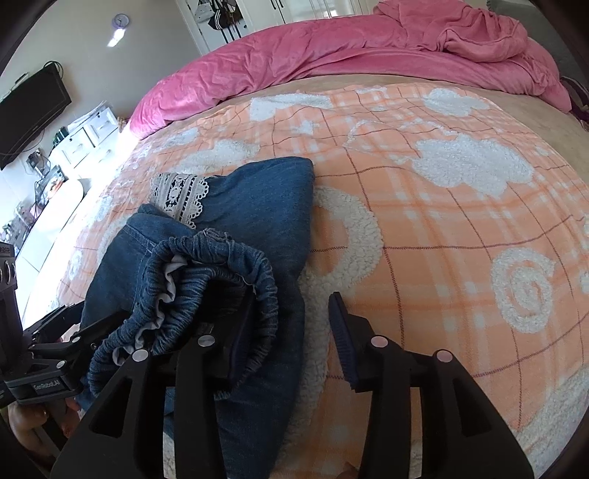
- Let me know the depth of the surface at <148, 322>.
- 8.2 cm.
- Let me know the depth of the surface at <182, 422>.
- 3.9 cm.
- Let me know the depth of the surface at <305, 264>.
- 14.6 cm.
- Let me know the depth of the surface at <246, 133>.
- 31.0 cm.
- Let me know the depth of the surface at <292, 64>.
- 48.5 cm.
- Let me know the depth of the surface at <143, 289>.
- 8.6 cm.
